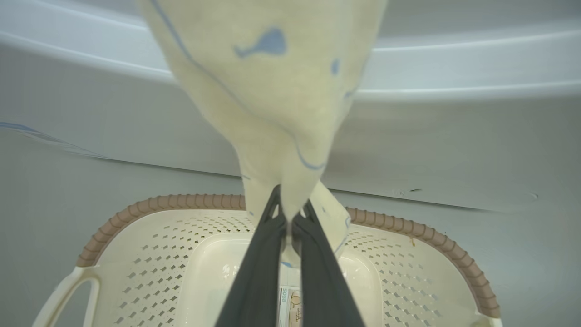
How far from the camera would you say the point at (x=391, y=309) is (centimetres)? Format: JSON Answer: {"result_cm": 19.8}
How far from the camera would you say the point at (x=98, y=203) is (centimetres)? Format: JSON Answer: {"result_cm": 30.0}
How far from the camera would you say the point at (x=519, y=268) is (centimetres)? Format: JSON Answer: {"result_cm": 31.5}
How far from the camera would you say the point at (x=363, y=270) is (centimetres)? Format: JSON Answer: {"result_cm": 23.7}
